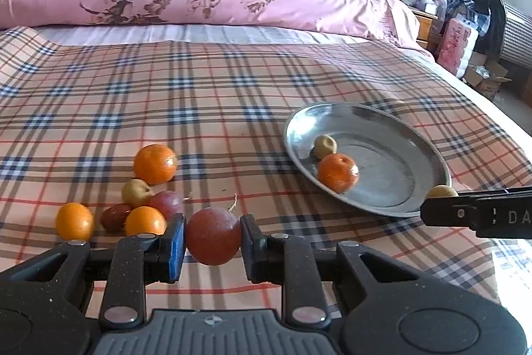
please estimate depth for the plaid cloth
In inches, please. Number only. 15.0
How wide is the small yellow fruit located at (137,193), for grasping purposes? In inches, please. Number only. 1.0
